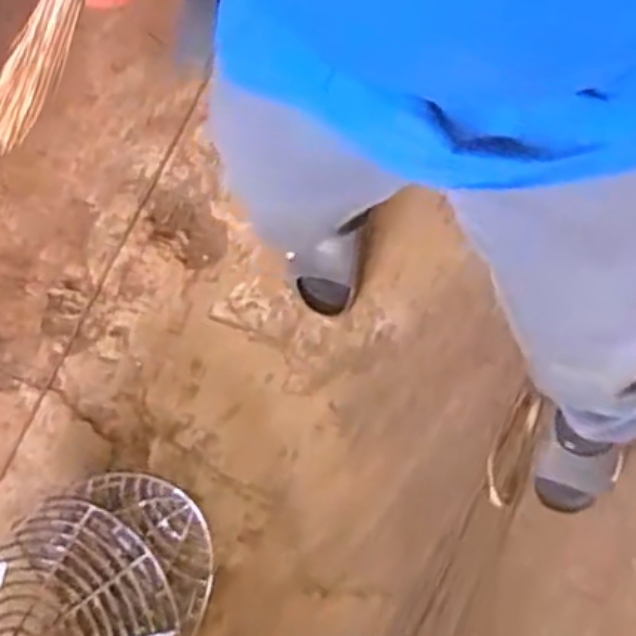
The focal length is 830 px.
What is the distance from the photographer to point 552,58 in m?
0.42

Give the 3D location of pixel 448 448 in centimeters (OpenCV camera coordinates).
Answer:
(18.6, 18.2, 127.3)

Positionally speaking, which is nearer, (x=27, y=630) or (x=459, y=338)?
(x=27, y=630)

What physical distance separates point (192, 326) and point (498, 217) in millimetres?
696

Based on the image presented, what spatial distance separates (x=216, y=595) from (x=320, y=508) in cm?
18.3

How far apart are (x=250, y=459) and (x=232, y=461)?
0.03 m

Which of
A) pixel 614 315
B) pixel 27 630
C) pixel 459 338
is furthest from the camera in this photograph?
pixel 459 338

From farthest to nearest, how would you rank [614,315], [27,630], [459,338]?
[459,338]
[27,630]
[614,315]

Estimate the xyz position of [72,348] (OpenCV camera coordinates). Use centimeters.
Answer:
(-37.1, 4.2, 124.2)

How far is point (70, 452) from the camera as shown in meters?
1.22

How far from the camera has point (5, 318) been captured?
1235 millimetres

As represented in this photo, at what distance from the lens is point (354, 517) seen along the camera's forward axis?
125.4 centimetres

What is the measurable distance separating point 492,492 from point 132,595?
1.683 ft

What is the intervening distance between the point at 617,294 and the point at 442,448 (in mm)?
674

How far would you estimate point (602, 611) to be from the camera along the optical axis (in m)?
1.25

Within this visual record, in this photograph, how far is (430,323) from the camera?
128.9 cm

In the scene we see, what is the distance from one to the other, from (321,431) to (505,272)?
2.068ft

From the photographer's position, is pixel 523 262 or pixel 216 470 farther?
pixel 216 470

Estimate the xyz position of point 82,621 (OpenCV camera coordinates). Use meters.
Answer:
(-0.322, 0.403, 1.182)

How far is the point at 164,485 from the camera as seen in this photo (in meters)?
1.19

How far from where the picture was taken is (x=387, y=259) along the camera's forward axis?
1287 millimetres

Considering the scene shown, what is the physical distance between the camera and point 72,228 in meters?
1.27
